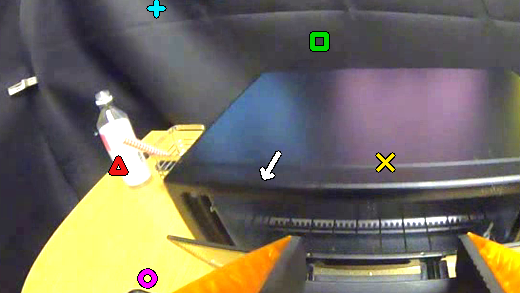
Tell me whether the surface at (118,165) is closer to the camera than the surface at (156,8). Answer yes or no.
Yes
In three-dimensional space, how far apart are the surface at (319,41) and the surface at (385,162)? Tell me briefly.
Approximately 54.1 centimetres.
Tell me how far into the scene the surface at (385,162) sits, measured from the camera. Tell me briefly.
Around 17.8 centimetres.
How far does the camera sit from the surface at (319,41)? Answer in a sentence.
The depth is 64.2 centimetres.
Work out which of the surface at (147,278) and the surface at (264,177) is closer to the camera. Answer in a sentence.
The closer one is the surface at (264,177).
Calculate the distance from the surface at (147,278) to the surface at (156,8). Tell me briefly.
Just about 65.2 centimetres.
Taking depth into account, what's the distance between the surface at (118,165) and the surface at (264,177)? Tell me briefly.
About 39.5 centimetres, straight-line.
